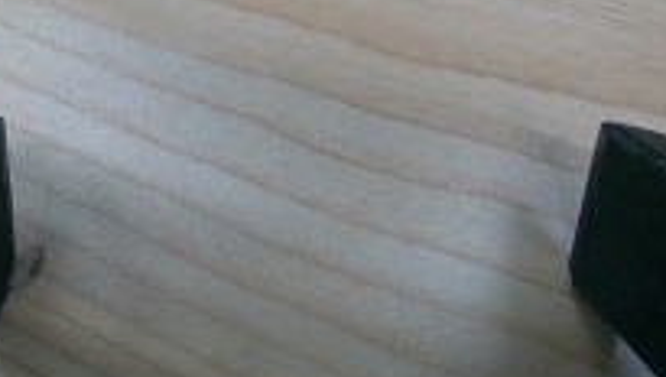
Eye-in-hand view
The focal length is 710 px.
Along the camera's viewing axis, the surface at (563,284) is 10.9 cm out.
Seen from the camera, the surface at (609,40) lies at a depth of 12.8 cm.
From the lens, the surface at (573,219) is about 11.3 cm away.
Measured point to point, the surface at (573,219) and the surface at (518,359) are 2.4 cm apart.
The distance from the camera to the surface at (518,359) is 10.4 cm.
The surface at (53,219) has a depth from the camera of 10.1 cm.
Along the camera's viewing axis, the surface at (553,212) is 11.4 cm out.
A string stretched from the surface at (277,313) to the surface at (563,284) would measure 4.2 cm.
